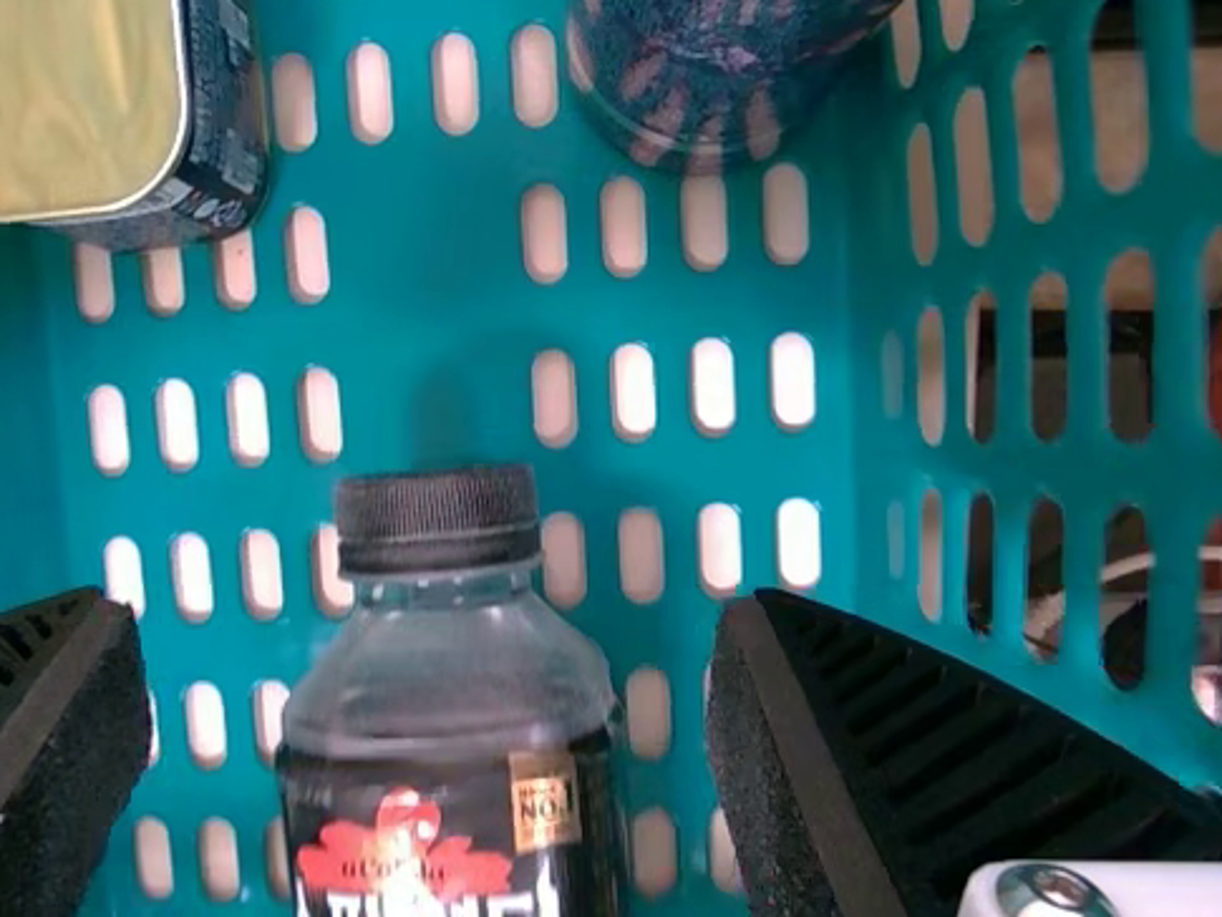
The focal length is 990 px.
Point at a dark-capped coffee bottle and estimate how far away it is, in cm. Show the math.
Pixel: (422, 875)
Opposite edges: (284, 824), (613, 804)
Size in the image = sqrt((613 - 284)^2 + (824 - 804)^2) = 330 px
True size ≈ 5.9 cm
Depth = focal length * true size / size in the image = 990 * 5.9 / 330 = 17.7 cm
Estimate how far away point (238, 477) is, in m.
0.236
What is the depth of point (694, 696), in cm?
23.0
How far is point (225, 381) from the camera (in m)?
0.234
